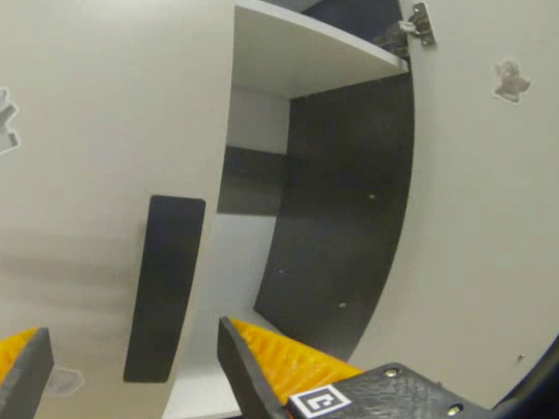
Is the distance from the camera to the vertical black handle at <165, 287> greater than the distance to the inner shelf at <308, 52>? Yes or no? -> no
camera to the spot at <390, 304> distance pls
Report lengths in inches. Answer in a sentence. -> The spot at <390, 304> has a depth from the camera of 14 inches.
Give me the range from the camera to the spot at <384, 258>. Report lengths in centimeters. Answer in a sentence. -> From the lens, the spot at <384, 258> is about 40 centimeters away.
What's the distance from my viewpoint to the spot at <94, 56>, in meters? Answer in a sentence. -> The estimated depth of the spot at <94, 56> from the camera is 0.16 meters.
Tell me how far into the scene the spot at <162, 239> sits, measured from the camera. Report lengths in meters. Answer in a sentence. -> The range from the camera to the spot at <162, 239> is 0.17 meters.
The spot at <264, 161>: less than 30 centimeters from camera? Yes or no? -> no
